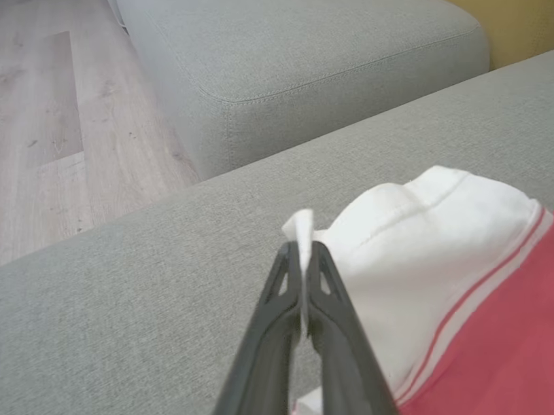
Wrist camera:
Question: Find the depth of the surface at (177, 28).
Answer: 645 millimeters

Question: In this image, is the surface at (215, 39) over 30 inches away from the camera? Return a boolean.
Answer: False

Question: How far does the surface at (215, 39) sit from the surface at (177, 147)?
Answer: 470 millimeters

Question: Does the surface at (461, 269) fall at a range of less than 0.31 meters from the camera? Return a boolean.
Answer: True

